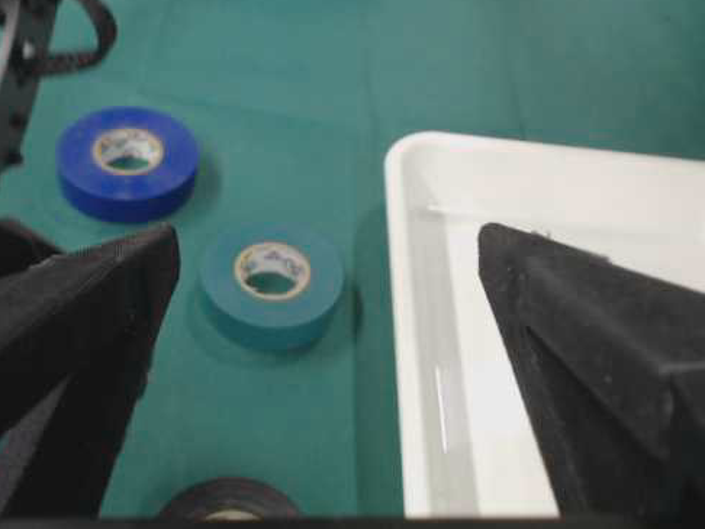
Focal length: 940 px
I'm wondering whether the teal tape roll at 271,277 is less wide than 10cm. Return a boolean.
True
